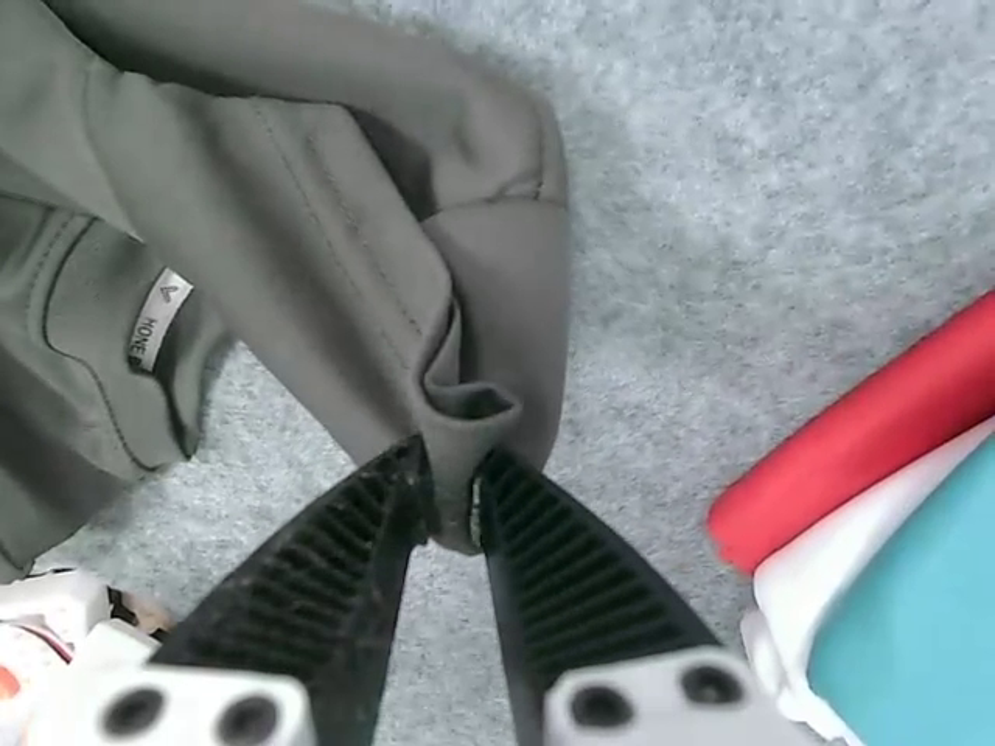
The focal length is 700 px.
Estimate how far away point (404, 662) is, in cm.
26.5
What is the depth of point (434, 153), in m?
0.16
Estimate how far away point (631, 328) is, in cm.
18.6
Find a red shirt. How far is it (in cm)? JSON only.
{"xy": [849, 453], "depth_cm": 18.2}
